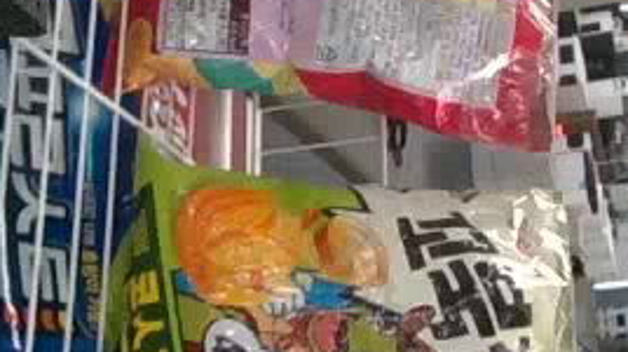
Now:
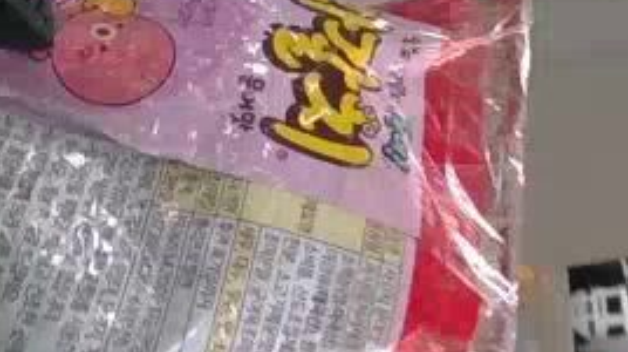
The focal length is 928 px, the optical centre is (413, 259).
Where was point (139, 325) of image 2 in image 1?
[412, 46]
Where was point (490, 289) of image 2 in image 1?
[545, 29]
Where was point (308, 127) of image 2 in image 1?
out of view
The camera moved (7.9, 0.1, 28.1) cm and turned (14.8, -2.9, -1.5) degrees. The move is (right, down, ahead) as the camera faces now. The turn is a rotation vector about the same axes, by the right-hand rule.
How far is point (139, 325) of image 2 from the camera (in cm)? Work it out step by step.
Match in image 1: (412, 46)
Lens distortion: small
Corrected for the turn = (412, 46) rotated by (-14.8, 2.9, 1.5) degrees = (461, 290)
Disparity in x = 461 - 139 = 322 px
Pixels from centre = 461 - 413 = 48 px
Depth = (focal length * move right - pixels from centre * move ahead) / disparity = (928 * 7.9 - 48 * 28.1) / 322 = (7331.2 - 1348.8) / 322 = 5982.4 / 322 = 18.6 cm
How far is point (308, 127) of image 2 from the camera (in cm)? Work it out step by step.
Match in image 1: out of view, so can't triangulate
Depth ~ 20.7 cm
